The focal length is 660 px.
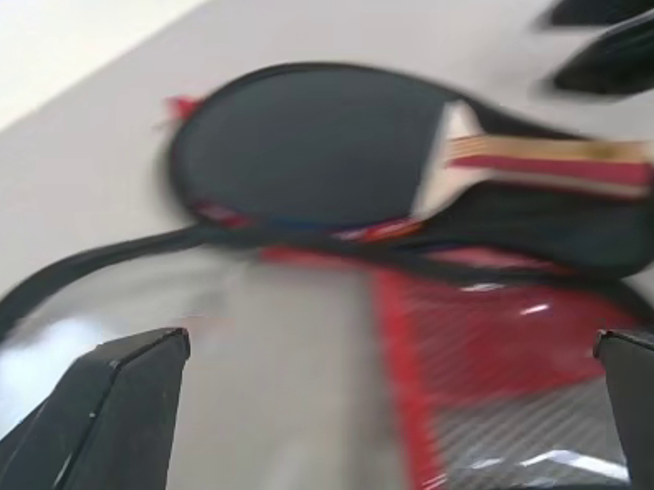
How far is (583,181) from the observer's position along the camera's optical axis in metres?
0.330

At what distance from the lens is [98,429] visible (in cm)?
6.8

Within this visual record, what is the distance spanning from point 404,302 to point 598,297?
0.084 metres

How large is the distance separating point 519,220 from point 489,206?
0.018 metres

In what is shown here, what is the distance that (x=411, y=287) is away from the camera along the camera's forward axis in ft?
0.959

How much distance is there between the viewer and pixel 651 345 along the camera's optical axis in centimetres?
8.8

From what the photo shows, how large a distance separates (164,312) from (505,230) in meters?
0.168

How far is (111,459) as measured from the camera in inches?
2.76

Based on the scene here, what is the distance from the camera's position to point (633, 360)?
0.093m

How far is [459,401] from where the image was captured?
0.245m

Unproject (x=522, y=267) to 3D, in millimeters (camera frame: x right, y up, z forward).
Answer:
(89, -11, 295)

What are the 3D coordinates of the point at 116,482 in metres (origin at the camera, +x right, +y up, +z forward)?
(-0.023, -0.026, 0.071)

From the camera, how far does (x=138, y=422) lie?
80 mm

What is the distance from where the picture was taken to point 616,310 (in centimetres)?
27.4

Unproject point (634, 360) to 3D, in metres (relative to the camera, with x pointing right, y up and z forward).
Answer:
(0.045, -0.017, 0.093)
